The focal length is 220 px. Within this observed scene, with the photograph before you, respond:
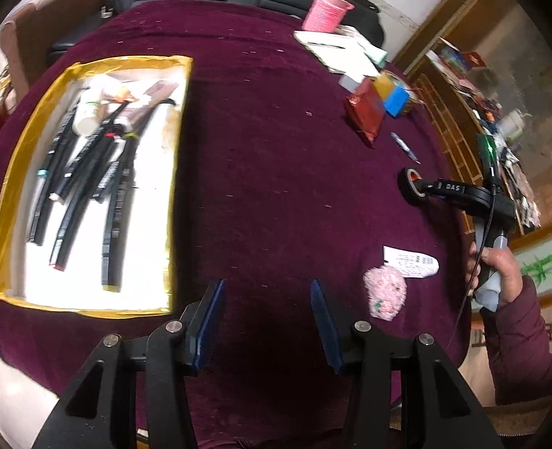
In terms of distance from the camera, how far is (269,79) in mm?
282

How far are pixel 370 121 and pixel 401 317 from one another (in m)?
0.272

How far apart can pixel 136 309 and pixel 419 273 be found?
0.304 m

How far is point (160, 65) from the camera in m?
0.194

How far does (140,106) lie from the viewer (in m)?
0.183

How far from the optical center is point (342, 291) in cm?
20.4

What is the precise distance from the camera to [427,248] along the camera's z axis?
0.272 m

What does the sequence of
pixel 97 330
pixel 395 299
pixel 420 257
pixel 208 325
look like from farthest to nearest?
pixel 420 257 → pixel 395 299 → pixel 97 330 → pixel 208 325

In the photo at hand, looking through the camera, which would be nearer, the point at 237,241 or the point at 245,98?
the point at 237,241

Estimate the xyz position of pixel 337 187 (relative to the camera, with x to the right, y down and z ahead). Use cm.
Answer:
(7.1, -4.2, 24.7)

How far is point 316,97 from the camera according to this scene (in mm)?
302

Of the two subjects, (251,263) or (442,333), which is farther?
(442,333)

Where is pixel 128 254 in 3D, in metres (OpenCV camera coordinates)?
(-0.119, 0.024, 0.150)

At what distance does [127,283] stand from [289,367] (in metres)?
0.152

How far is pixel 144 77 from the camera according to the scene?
20.1 cm

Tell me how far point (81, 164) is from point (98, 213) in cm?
5.9

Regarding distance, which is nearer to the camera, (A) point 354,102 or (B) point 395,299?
(B) point 395,299

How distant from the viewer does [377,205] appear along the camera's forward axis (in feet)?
0.853

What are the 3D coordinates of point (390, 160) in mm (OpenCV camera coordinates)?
(179, -100, 307)

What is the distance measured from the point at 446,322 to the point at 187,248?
14.36 inches

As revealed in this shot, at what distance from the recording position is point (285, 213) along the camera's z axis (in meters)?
0.213

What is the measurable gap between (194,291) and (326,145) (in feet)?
0.740

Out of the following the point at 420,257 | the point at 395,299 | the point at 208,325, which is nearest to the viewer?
the point at 208,325
